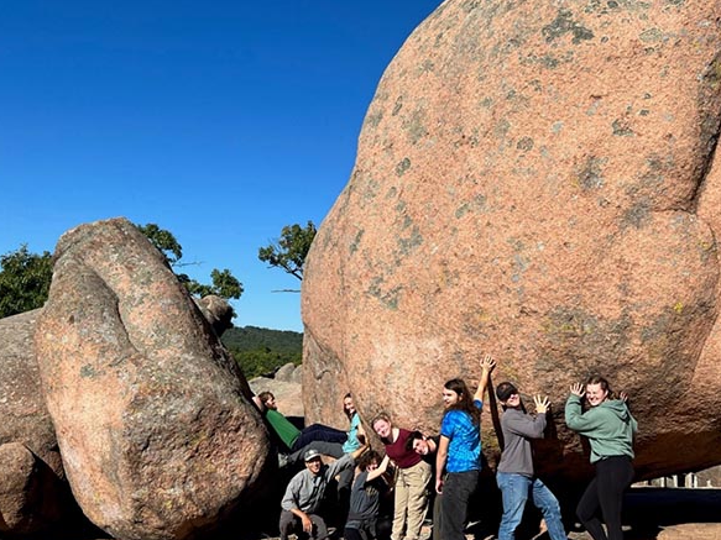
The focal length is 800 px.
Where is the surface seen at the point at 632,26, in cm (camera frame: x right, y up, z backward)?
(228, 204, -664)

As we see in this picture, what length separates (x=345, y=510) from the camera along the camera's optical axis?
9.34 meters

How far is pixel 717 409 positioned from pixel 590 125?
2.71 meters

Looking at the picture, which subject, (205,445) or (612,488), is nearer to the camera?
(612,488)

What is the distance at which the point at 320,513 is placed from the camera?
9102 mm

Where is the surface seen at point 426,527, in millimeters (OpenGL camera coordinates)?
(711, -2784, -8605)

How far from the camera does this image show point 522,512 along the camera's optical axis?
6724mm

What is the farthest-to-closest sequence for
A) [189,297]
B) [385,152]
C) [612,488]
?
[189,297], [385,152], [612,488]

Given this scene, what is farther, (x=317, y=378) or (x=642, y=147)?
(x=317, y=378)

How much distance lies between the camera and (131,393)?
8.28 meters

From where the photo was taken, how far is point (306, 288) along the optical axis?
377 inches

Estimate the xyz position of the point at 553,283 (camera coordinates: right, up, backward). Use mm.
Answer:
(1607, -113, -6593)

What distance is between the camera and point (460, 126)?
721cm

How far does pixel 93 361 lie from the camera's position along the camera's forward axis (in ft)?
28.2

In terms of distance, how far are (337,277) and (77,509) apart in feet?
14.3

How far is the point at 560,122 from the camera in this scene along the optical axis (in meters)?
6.70

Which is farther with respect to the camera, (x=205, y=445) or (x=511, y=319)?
(x=205, y=445)

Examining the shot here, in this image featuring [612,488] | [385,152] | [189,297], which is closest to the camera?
[612,488]

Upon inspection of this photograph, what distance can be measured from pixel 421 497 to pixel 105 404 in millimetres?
3369

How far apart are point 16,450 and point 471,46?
21.9 ft

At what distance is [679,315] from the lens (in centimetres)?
646

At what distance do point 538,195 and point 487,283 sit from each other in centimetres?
85

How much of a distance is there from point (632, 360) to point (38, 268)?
57.5ft
